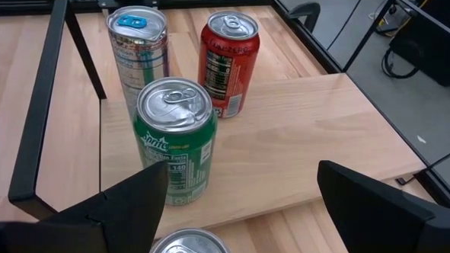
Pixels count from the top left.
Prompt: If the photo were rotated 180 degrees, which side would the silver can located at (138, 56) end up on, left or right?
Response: Right.

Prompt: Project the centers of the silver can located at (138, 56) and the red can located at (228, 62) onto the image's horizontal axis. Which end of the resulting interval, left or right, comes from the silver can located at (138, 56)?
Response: Left.

